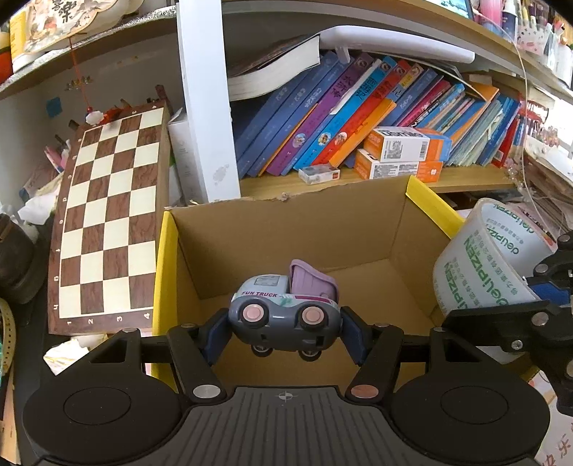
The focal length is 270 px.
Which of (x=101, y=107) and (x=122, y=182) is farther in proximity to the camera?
(x=101, y=107)

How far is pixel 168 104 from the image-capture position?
0.320m

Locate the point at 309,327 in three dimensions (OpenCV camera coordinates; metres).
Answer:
(0.010, 0.043, 0.117)

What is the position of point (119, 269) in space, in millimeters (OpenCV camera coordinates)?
(-159, 32, 219)

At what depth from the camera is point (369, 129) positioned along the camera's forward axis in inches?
14.22

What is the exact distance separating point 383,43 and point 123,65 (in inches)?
19.04

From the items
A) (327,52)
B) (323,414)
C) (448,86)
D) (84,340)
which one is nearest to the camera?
(323,414)

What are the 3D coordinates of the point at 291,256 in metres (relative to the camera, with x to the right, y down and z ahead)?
(0.005, 0.023, 0.270)

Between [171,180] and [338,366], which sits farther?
[171,180]

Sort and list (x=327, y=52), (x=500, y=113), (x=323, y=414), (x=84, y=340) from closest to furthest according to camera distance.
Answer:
(x=323, y=414) → (x=84, y=340) → (x=327, y=52) → (x=500, y=113)

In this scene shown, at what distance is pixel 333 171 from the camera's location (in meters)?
0.387

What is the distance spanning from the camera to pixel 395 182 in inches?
9.77

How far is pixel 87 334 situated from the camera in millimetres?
191

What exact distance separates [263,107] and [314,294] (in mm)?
292

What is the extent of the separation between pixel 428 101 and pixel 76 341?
0.569 metres

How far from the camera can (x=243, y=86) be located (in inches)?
10.77

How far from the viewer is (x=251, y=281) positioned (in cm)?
14.2

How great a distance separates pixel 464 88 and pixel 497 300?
0.487 m

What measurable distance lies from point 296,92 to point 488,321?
0.350 meters

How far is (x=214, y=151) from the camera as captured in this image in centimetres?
27.2

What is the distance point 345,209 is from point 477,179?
0.391 meters

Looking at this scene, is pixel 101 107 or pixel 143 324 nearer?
pixel 143 324

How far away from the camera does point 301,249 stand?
268mm
